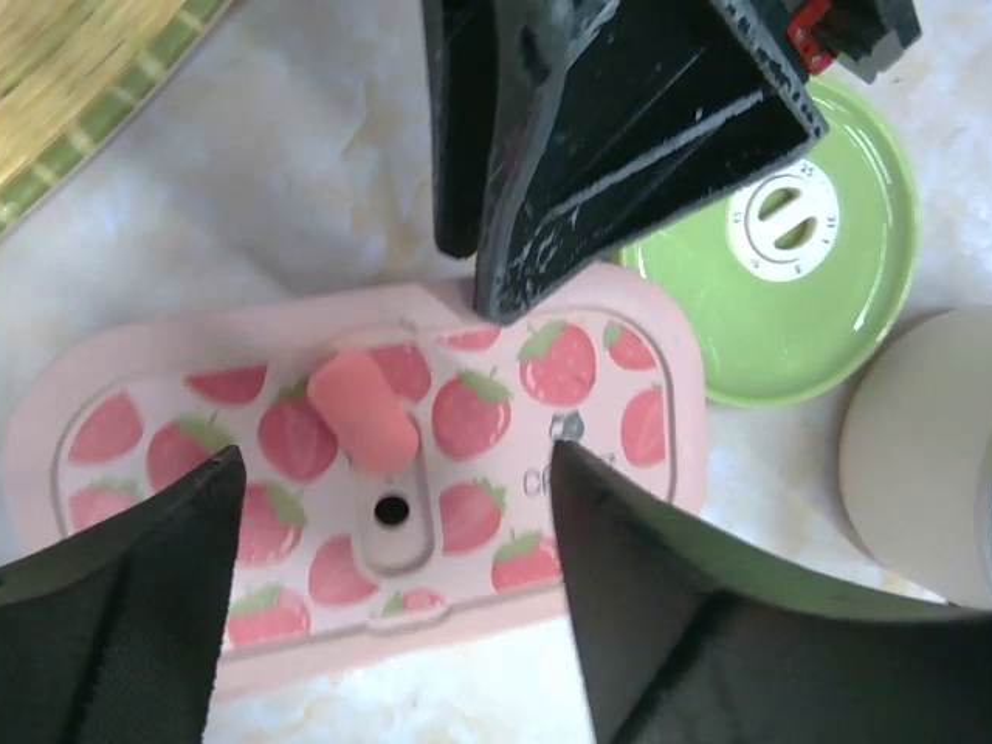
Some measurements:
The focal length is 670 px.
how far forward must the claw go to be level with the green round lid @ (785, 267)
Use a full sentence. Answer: Along where the gripper points, the separation between its tips and the green round lid @ (785, 267) is 10.0 centimeters.
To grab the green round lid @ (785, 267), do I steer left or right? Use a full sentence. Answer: The side of the gripper that the green round lid @ (785, 267) is on is the right.
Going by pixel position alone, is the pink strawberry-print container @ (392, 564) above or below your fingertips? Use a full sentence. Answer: In the photo, the pink strawberry-print container @ (392, 564) is below the fingertips.
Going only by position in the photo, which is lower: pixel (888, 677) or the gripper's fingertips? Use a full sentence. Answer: In the photo, pixel (888, 677) appears lower than the gripper's fingertips.
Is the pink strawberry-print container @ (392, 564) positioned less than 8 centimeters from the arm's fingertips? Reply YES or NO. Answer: YES
